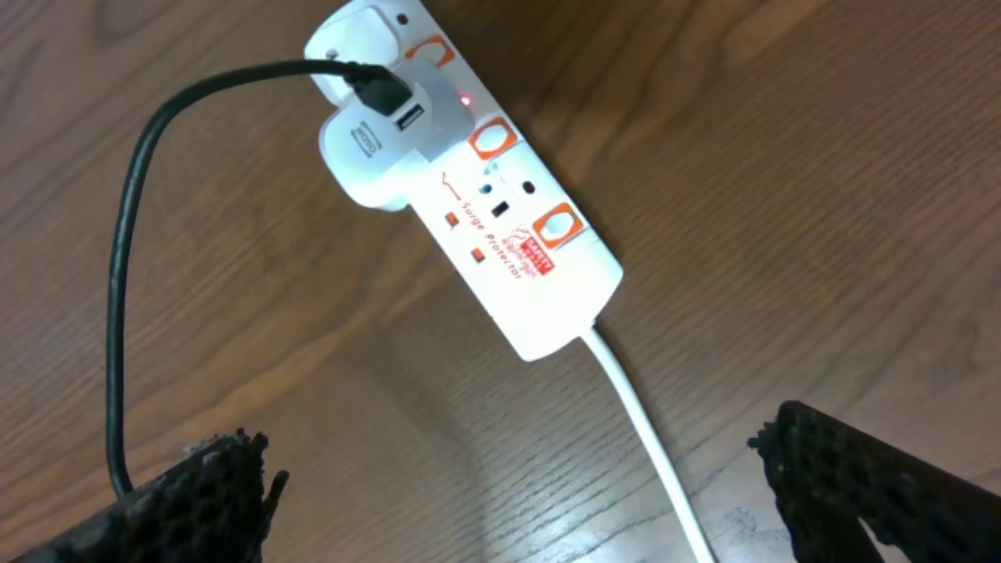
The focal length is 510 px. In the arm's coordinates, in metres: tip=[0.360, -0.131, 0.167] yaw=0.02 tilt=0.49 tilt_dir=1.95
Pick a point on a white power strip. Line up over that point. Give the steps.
White power strip: at (443, 158)
Going straight down, the gripper lands at: (560, 355)
Gap right in the picture: about -0.050 m
Gap up in the picture: about 0.096 m
Picture right, in the arm's axes = (cos(yaw), sin(yaw)) = (cos(0.02), sin(0.02)) = (1.000, 0.020)
Picture up, in the arm's axes = (-sin(yaw), cos(yaw)) = (-0.020, 1.000)
Move = gap right * picture right + gap up * picture up = -0.050 * (1.000, 0.020) + 0.096 * (-0.020, 1.000) = (-0.052, 0.095) m
Target = tip + move = (0.360, -0.131) + (-0.052, 0.095) = (0.308, -0.036) m
Distance to move = sqrt((-0.052)^2 + 0.095^2) = 0.108 m
Lined up to begin with (within 0.02 m)? 0.108 >= 0.02, so no
